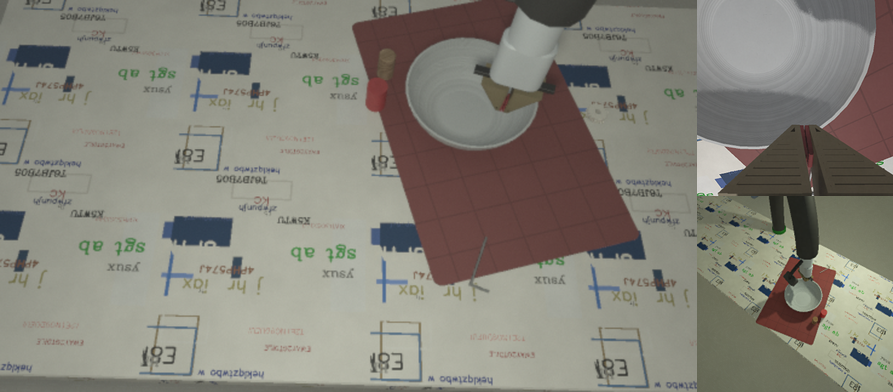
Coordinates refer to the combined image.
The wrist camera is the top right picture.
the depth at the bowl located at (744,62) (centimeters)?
18.1 centimeters.
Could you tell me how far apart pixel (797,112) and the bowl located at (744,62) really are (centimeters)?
7.1 centimeters.
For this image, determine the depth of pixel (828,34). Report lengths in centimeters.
15.7 centimeters.
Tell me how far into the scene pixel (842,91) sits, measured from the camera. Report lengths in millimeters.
155 millimeters.
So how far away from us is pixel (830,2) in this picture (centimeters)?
14.1 centimeters.
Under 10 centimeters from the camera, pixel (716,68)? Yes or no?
No.
